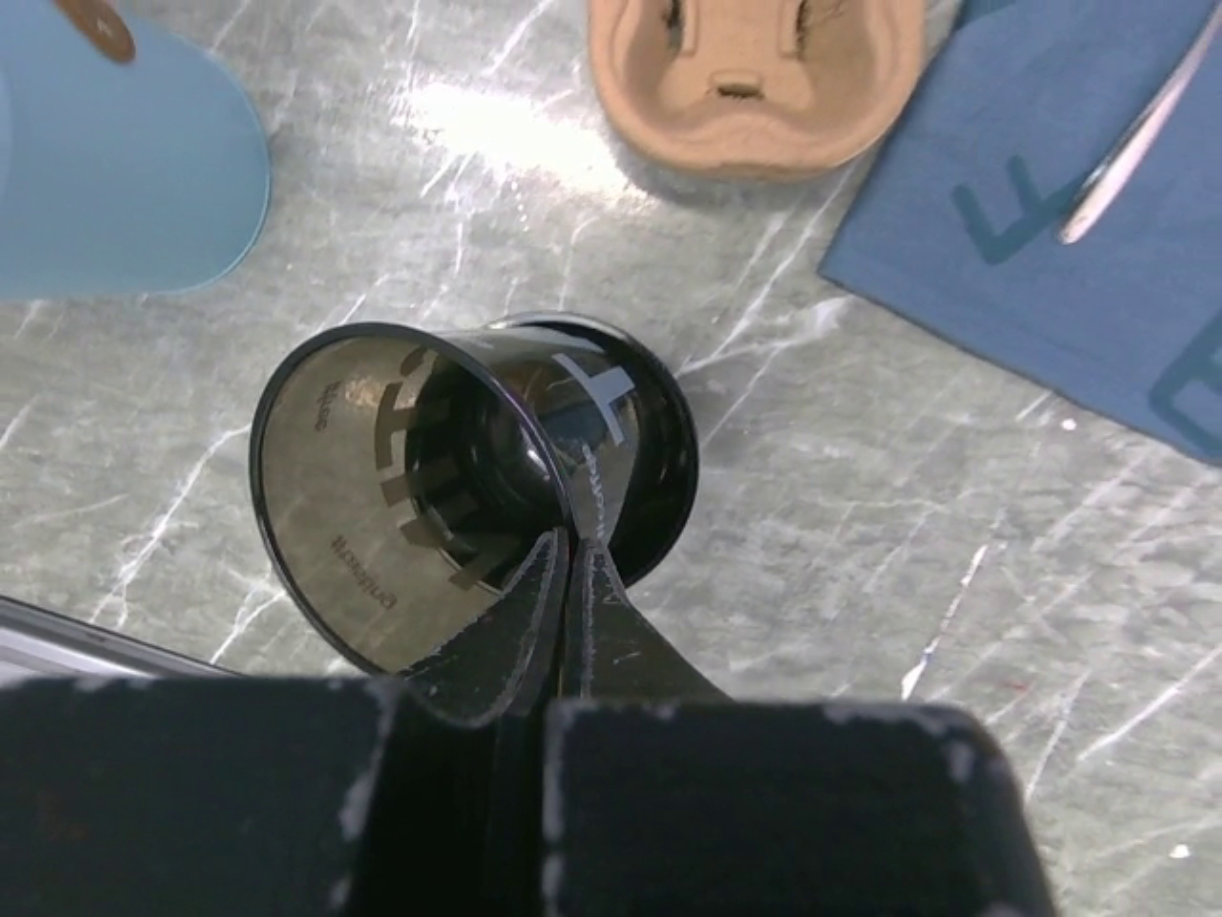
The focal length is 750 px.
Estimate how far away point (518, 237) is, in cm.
31.7
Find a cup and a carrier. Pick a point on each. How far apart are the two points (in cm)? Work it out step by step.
Cup: pixel (461, 490), depth ≈ 22.3 cm
Carrier: pixel (755, 77), depth ≈ 27.3 cm
Gap across the image ≈ 17.9 cm
Depth gap = 27.3 − 22.3 = 5.0 cm
Straight-line distance = √(gap across the image² + depth gap²) = √(17.9² + 5.0²) = 18.6 cm
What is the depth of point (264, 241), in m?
0.32
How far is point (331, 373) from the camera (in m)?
0.18
